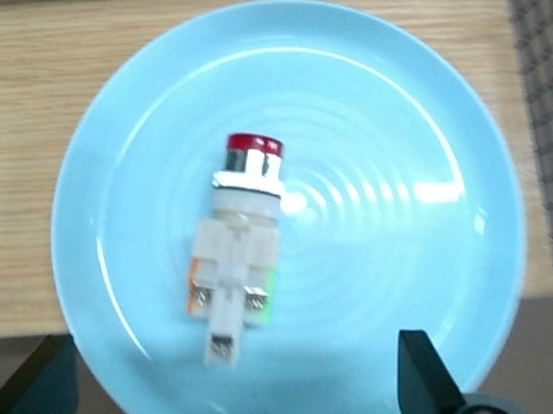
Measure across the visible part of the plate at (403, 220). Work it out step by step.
Physical size ≈ 19.9 cm
Edge pixels: (52, 235), (524, 235)
Apparent size = 524 - 52 = 472 px
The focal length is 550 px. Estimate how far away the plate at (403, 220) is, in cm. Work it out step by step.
Distance = focal length · physical size / apparent size = 550 · 19.9 / 472 = 23.2 cm
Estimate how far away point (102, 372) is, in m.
0.20
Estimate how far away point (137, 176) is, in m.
0.24
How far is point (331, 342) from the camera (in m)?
0.23
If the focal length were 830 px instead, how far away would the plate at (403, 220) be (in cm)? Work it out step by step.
Distance = focal length · physical size / apparent size = 830 · 19.9 / 472 = 35.0 cm
